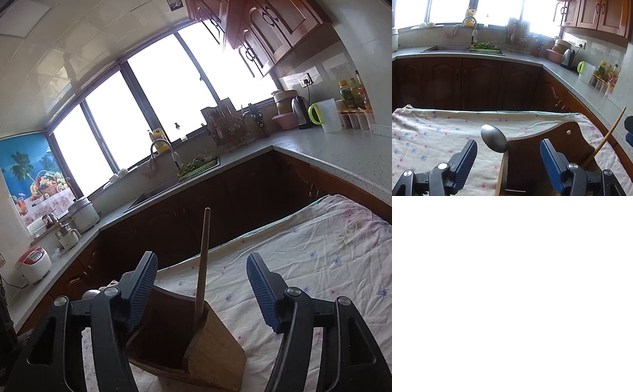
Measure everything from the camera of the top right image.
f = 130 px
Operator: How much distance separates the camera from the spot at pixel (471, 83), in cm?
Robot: 111 cm
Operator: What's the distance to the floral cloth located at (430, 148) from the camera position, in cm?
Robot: 25 cm
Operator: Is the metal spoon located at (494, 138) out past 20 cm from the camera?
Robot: Nope
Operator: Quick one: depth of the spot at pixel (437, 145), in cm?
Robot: 26 cm
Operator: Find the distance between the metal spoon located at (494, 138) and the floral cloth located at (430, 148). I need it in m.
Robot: 0.23 m
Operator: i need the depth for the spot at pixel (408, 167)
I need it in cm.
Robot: 18 cm
